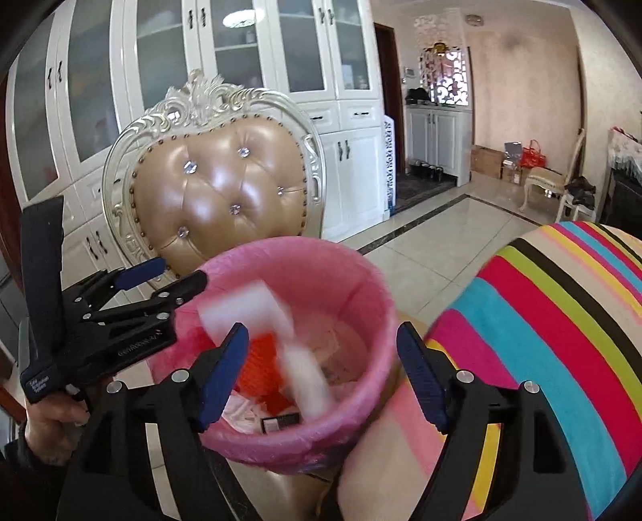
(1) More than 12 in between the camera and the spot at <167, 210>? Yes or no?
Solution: Yes.
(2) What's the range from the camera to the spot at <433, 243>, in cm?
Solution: 169.8 cm.
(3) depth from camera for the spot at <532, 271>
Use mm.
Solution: 252 mm.
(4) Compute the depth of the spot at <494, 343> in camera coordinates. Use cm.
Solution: 18.6 cm.
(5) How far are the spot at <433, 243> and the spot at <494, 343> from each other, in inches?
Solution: 65.4 in.
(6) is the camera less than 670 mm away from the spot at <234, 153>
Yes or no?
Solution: Yes.
